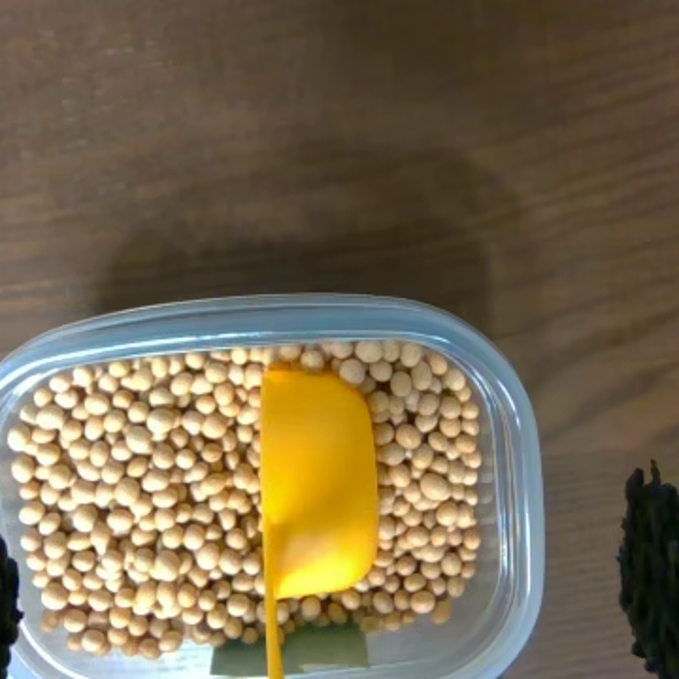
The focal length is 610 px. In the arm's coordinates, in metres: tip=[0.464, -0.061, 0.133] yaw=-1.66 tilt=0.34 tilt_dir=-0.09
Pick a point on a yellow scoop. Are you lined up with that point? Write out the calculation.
Yellow scoop: at (317, 442)
Where the gripper would land: (298, 444)
Error right in the image ≈ 0.005 m
Error up in the image ≈ 0.000 m
Image right, in the arm's axes = (cos(yaw), sin(yaw)) = (cos(-1.66), sin(-1.66)) = (-0.089, -0.996)
Image up, in the arm's axes = (-sin(yaw), cos(yaw)) = (0.996, -0.089)
Move = error right × image right + error up × image up = 0.005 × (-0.089, -0.996) + 0.000 × (0.996, -0.089) = (0.000, -0.005) m
New position = tip + move = (0.464, -0.061) + (0.000, -0.005) = (0.464, -0.066) m
Length of the move = √(0.000² + (-0.005)²) = 0.005 m
Lined up (within 0.02 m)? 0.005 < 0.02, so yes
